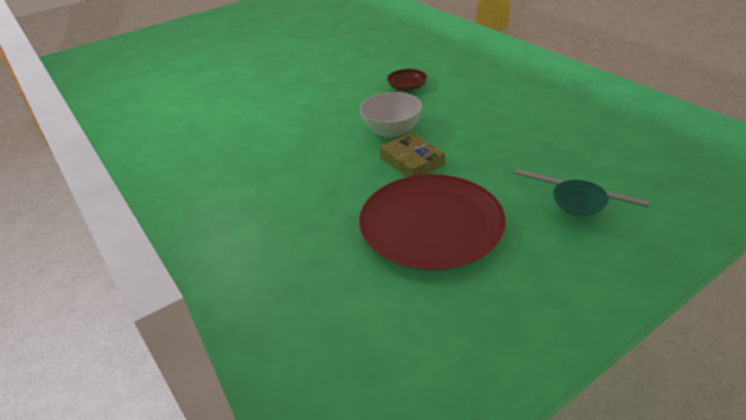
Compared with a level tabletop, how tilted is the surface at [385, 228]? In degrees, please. 0
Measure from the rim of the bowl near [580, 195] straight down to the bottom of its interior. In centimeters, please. 2.8
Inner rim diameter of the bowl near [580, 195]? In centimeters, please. 8.2
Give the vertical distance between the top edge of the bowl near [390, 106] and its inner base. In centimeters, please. 4.9
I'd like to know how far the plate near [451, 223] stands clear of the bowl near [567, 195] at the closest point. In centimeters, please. 8.1
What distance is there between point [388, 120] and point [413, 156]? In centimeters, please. 17.7
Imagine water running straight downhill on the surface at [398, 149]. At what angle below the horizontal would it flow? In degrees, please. 1
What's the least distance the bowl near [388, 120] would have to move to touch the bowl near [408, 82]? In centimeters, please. 8.9
